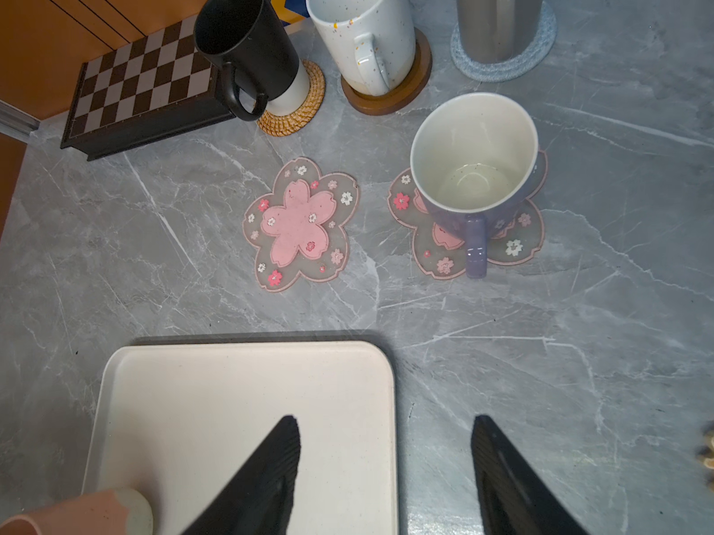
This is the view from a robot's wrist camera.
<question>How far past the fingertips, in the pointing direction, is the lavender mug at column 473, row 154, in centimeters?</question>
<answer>22.6 cm.</answer>
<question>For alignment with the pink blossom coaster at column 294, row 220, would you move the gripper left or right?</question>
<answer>Left.</answer>
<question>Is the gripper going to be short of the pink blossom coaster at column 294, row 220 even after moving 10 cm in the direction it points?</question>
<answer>Yes.</answer>
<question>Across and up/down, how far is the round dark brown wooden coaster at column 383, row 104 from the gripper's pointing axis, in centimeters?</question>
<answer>0.4 cm right, 8.0 cm up.</answer>
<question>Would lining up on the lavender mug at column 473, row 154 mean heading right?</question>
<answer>Yes.</answer>
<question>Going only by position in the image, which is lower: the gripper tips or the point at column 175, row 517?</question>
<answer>The point at column 175, row 517.</answer>
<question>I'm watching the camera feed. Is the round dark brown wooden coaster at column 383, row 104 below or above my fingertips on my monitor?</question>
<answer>Above.</answer>
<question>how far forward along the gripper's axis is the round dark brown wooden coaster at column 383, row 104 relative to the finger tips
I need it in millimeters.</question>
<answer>316 mm.</answer>
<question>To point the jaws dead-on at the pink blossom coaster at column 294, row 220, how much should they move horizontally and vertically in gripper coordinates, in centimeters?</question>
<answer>10.1 cm left, 3.3 cm down.</answer>
